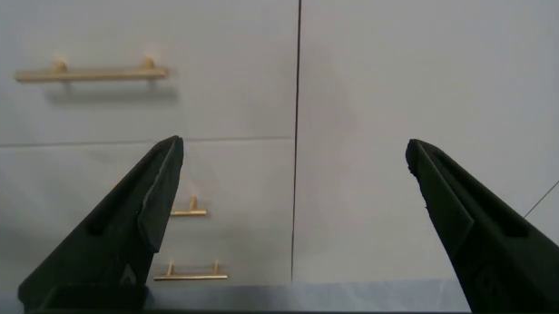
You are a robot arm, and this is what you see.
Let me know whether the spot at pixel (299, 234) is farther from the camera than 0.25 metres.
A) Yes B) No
A
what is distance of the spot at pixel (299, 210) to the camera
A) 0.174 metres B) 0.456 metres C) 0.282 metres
B
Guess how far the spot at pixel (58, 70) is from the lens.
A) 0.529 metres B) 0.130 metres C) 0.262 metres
C
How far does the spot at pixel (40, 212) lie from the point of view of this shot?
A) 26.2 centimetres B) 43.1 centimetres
B
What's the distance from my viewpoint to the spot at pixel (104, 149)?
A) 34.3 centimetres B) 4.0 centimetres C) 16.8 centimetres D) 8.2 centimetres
A
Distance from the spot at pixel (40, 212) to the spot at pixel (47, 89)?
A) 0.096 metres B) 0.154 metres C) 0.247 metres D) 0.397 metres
C
